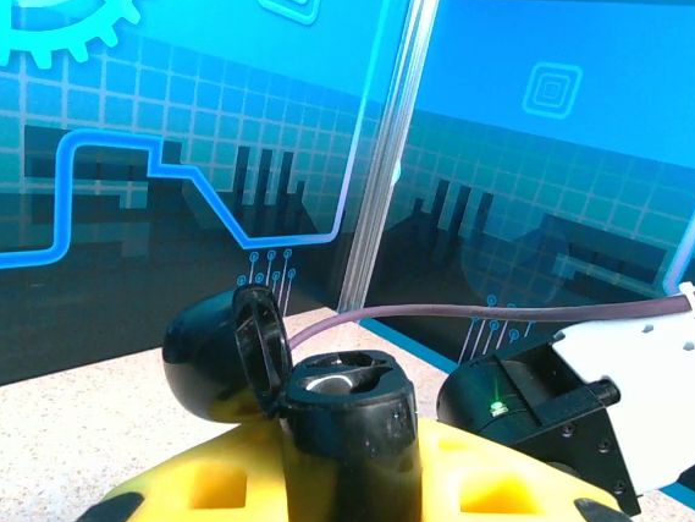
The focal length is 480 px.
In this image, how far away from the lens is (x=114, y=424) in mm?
514

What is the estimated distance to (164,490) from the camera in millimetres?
64

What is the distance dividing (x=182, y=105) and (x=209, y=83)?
0.047 m

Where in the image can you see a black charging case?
[353,400]

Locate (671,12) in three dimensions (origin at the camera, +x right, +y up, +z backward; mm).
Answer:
(422, 323, -616)

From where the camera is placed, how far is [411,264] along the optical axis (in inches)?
35.74

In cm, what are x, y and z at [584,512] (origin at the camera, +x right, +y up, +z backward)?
(3.0, -3.2, -5.9)

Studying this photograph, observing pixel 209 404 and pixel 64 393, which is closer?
pixel 209 404

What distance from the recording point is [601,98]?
2.220 ft

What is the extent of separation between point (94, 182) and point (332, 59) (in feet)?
1.328

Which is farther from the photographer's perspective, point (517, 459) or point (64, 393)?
point (64, 393)

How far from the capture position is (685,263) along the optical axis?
62.9 centimetres

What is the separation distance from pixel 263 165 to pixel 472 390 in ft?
1.863

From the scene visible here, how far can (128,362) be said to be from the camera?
24.80 inches

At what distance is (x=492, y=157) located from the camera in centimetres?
78.7

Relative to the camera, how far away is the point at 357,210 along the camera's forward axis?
0.926m

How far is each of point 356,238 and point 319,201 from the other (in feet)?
0.462

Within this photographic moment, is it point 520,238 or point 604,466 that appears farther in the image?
point 520,238
